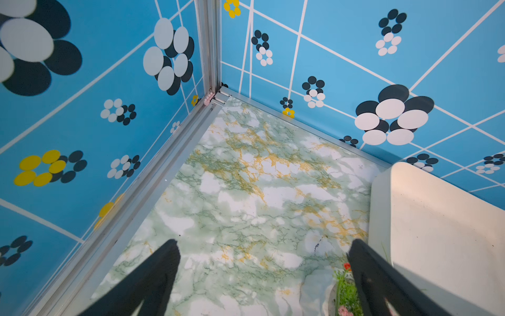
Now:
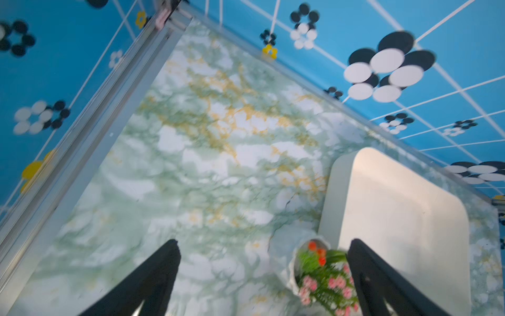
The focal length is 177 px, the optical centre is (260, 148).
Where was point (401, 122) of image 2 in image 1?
[425, 164]
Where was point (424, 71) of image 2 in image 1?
[428, 113]
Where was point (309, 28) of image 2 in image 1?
[318, 92]
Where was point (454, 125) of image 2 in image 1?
[484, 161]
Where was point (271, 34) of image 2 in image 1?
[288, 100]
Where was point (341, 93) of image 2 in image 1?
[356, 141]
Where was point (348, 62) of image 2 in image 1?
[356, 114]
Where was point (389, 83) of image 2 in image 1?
[399, 127]
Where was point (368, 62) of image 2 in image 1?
[373, 112]
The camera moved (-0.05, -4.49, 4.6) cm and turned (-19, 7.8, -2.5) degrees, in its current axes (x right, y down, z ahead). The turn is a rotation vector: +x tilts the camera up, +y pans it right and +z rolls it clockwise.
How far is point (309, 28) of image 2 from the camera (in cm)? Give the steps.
Match in image 1: (318, 92)
Lens distortion: small, but non-square pixels can throw off triangulation
Depth by eye ≈ 34.2 cm
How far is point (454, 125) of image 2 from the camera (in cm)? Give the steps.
Match in image 1: (484, 161)
Lens distortion: small
Corrected for the turn = (484, 161) rotated by (19, -7.8, 2.5) degrees = (435, 112)
Parallax in x = 435 - 454 = -19 px
Pixels from centre = 435 - 260 = 175 px
Depth = (focal length * move right - pixels from centre * move ahead) / parallax = (177 * (-0.05) - 175 * 4.6) / (-19) = (-8.85 - 805) / (-19) = -813.85 / (-19) = 42.8 cm
